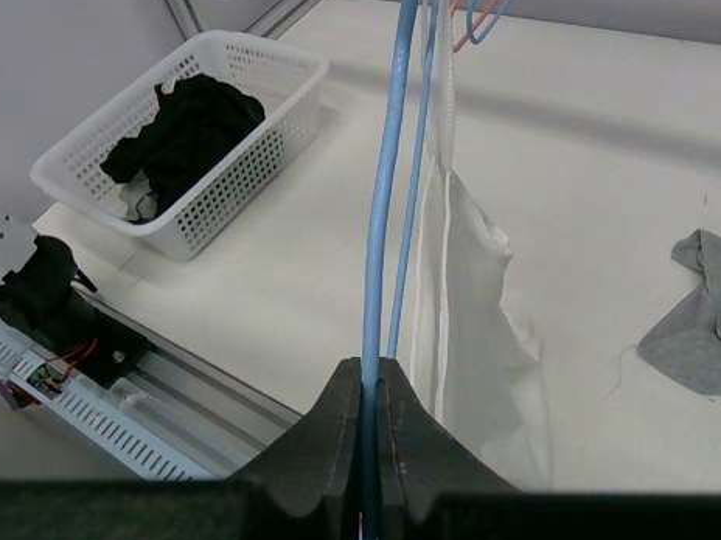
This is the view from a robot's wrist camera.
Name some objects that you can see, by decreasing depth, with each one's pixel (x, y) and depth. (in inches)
1. white plastic basket: [286, 79], 33.5 in
2. black cloth: [204, 118], 28.2 in

